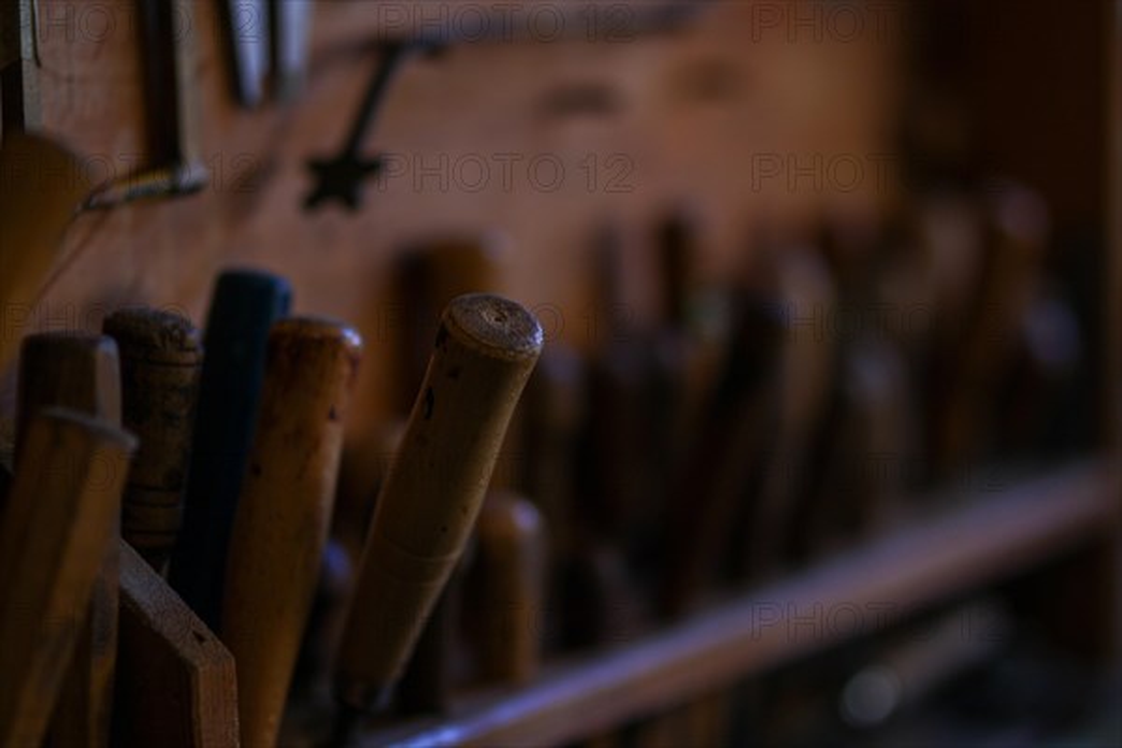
Any idea how far the rounded handle tip at (492, 328) is from the point at (161, 371)? In centimetres, please. Roughly is fine.
Approx. 10cm
i need the depth for the rounded handle tip at (492, 328)
In centimetres, please. Roughly is fine.
Approx. 65cm
I'm checking: the chisel at (432, 492) further than 35cm from the camera? True or false?
True
Which one is less deep in the scene, the point at (266, 62) or the point at (161, 371)?
The point at (161, 371)
